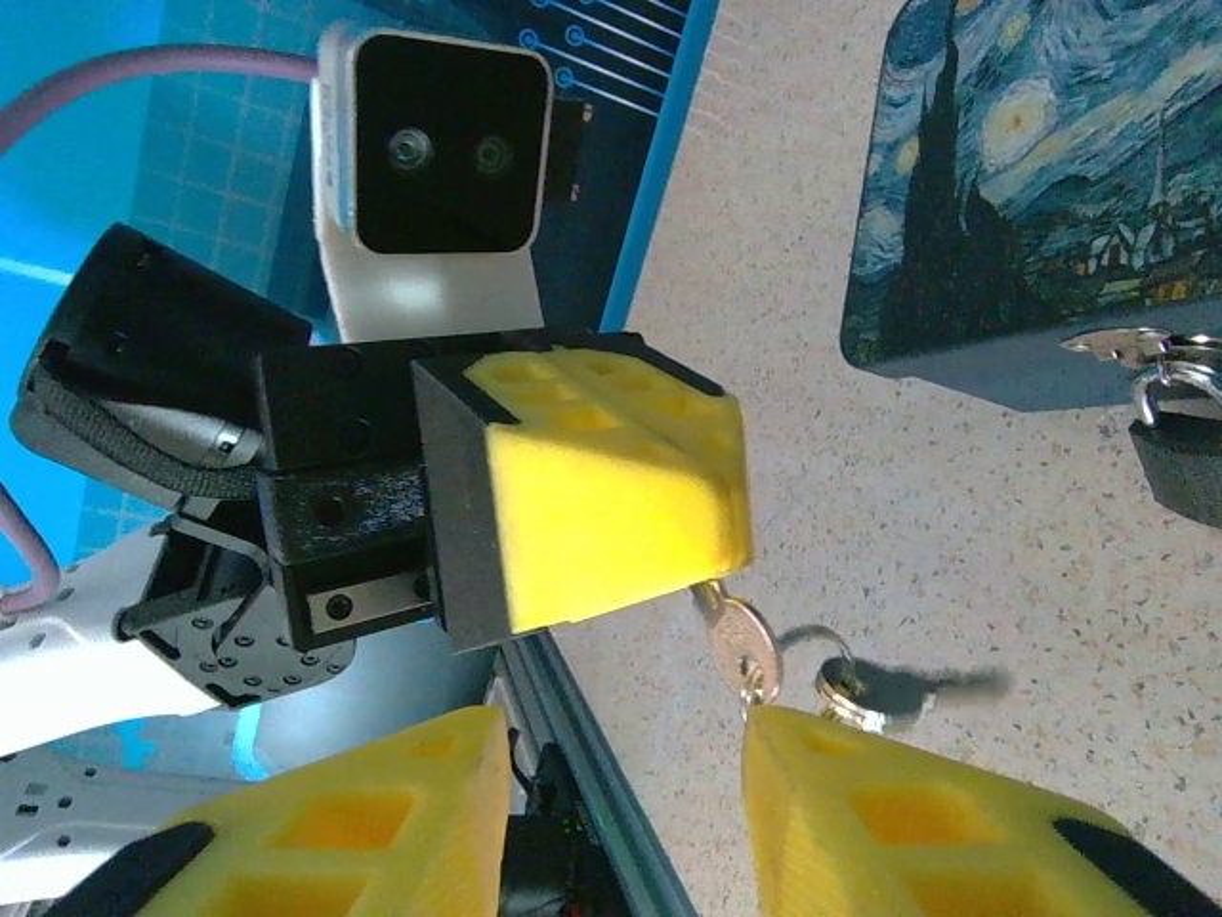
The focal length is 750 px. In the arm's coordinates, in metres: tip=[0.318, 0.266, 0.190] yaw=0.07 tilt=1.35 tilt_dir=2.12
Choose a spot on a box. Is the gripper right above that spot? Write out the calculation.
Box: pixel (1032, 172)
Going straight down, the gripper lands: right of the picture
Gap right in the picture ≈ 0.029 m (measured in the arm's xy plane; from this camera angle, the point appears left of the landing spot)
Gap up in the picture ≈ 0.141 m
Picture right, in the arm's axes = (cos(yaw), sin(yaw)) = (cos(0.07), sin(0.07)) = (0.998, 0.070)
Picture up, in the arm's axes = (-sin(yaw), cos(yaw)) = (-0.070, 0.998)
Move = gap right × picture right + gap up × picture up = 0.029 × (0.998, 0.070) + 0.141 × (-0.070, 0.998) = (0.019, 0.143) m
New position = tip + move = (0.318, 0.266) + (0.019, 0.143) = (0.337, 0.409) m
Distance to move = √(0.019² + 0.143²) = 0.144 m
Lined up (within 0.02 m)? 0.144 ≥ 0.02, so no
